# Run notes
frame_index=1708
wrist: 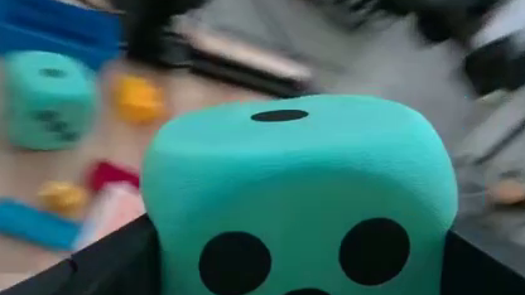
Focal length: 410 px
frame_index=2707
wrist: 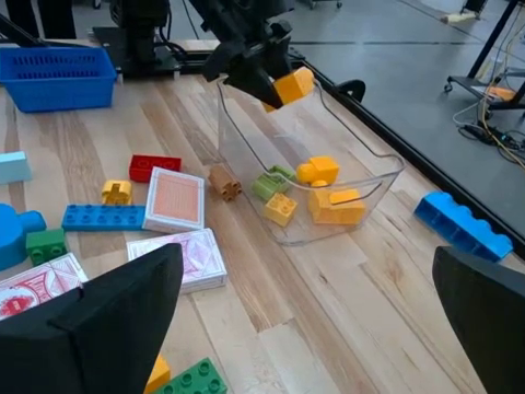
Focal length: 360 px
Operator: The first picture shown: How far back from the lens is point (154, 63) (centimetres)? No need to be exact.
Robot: 69
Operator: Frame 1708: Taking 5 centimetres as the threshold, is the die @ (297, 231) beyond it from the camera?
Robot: Yes.
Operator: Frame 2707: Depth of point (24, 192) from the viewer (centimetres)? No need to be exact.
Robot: 43
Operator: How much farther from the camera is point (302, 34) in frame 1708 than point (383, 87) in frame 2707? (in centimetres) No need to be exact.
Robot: 91
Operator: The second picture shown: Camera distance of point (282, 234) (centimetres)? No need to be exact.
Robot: 44
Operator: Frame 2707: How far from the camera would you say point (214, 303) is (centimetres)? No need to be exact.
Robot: 37
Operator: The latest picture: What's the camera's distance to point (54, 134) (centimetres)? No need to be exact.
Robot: 52
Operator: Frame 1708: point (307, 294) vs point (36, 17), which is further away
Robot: point (36, 17)
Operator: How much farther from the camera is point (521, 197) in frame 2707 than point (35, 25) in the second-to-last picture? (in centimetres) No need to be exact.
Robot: 167
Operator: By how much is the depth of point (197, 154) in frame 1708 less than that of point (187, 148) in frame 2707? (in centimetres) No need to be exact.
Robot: 46
